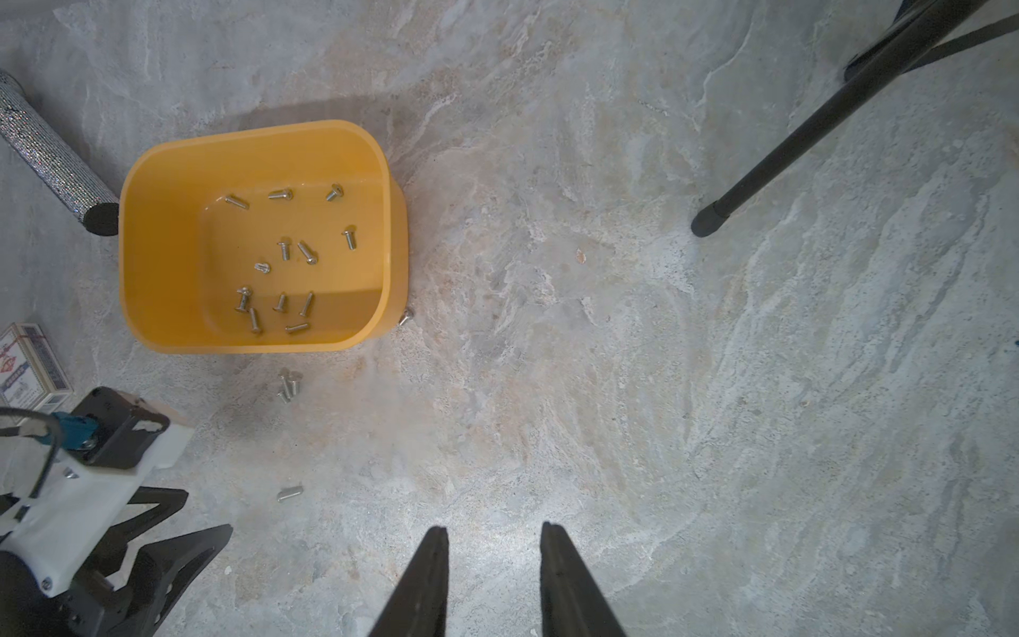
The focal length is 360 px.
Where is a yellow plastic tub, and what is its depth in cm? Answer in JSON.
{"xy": [196, 242], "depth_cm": 36.5}
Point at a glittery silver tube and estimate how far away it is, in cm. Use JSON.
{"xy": [86, 200], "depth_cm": 35.3}
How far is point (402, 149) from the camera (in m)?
0.335
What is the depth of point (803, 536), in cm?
27.6
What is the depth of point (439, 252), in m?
0.328
